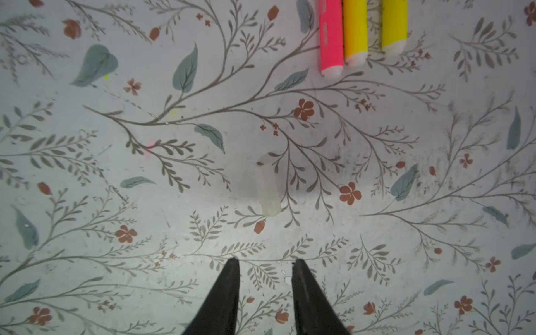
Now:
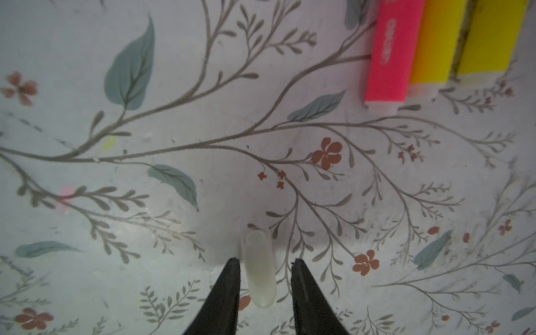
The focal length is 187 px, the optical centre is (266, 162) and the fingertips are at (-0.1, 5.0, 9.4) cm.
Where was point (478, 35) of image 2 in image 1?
[385, 22]
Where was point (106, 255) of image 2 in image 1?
[170, 186]
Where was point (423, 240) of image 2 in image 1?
[393, 173]
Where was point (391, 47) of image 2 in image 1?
[327, 36]
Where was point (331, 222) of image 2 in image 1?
[315, 159]
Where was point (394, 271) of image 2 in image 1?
[376, 201]
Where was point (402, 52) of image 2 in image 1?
[334, 38]
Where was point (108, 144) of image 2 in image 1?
[173, 113]
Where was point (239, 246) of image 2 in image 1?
[252, 179]
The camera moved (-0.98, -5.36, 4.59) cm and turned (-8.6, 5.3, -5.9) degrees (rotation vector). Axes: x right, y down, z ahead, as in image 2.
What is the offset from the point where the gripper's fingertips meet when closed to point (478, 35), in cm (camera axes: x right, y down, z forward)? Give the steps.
Match in image 1: (385, 22)
Lens distortion: small
With the camera's turn undone = (385, 22) rotated by (8.6, -5.3, 5.9) degrees = (391, -3)
Parallax in x = 391 - 478 = -87 px
Pixels from centre = 391 - 266 = 125 px
Depth = (focal length * move right - pixels from centre * move ahead) / parallax = (187 * (-0.98) - 125 * 4.59) / (-87) = (-183.26 - 573.75) / (-87) = -757.01 / (-87) = 8.7 cm
Right of the camera ≈ 9.9 cm
Down from the camera ≈ -5.6 cm
From the fingertips = (right, down, depth) - fingertips = (9.9, -5.6, 8.7) - (-0.1, 5.0, 9.4) = (10.0, -10.6, -0.7) cm
Between the fingers? no
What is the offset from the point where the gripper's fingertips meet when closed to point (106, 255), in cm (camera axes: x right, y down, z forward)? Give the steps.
Match in image 1: (170, 186)
Lens distortion: small
With the camera's turn undone = (170, 186) rotated by (8.6, -5.3, 5.9) degrees = (147, 147)
Parallax in y = 147 - 255 = -108 px
Pixels from centre = 147 - 162 = -15 px
Depth = (focal length * move down - pixels from centre * move ahead) / parallax = (187 * (-5.36) - (-15) * 4.59) / (-108) = (-1002.32 - (-68.85)) / (-108) = -933.47 / (-108) = 8.6 cm
Right of the camera ≈ -7.4 cm
Down from the camera ≈ 4.0 cm
From the fingertips = (right, down, depth) - fingertips = (-7.4, 4.0, 8.6) - (-0.1, 5.0, 9.4) = (-7.3, -1.0, -0.8) cm
Between the fingers? no
